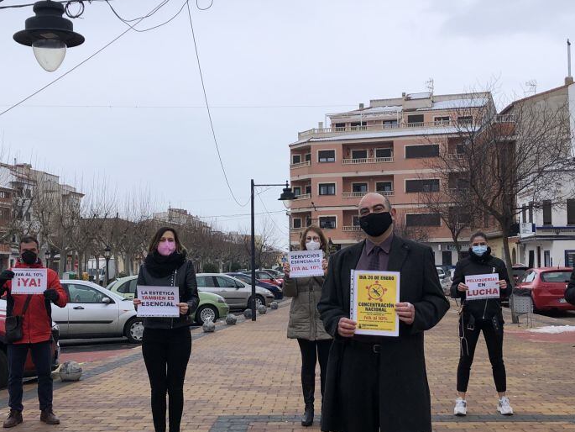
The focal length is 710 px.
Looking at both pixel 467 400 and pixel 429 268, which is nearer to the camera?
pixel 429 268

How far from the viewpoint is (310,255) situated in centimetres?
689

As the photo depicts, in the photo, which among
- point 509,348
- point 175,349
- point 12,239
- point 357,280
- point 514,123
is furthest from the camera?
point 12,239

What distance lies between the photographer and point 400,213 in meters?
68.0

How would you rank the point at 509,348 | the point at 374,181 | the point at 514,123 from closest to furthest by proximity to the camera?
the point at 509,348
the point at 514,123
the point at 374,181

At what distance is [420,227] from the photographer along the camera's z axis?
2336 inches

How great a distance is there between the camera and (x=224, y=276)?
93.5 ft

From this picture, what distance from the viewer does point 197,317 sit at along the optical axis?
20939 mm

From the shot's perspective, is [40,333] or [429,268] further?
[40,333]

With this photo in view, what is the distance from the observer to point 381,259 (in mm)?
4092

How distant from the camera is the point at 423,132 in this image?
67.9m

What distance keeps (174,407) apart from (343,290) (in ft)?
7.73

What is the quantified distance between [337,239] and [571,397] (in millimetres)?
62173

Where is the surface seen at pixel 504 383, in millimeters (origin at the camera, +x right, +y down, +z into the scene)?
(2207, 1706, 7315)

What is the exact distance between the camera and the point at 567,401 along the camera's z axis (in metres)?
8.08

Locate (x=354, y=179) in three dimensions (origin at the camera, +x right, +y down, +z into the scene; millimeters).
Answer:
(6732, -3648, 72600)

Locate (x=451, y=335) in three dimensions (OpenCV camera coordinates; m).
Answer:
(3.78, 2.78, 16.64)

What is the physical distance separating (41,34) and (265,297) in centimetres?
2685

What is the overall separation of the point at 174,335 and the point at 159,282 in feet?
1.53

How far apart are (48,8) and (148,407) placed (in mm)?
4279

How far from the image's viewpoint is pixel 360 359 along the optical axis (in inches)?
155

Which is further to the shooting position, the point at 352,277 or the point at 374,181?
the point at 374,181

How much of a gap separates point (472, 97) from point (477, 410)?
1997 centimetres
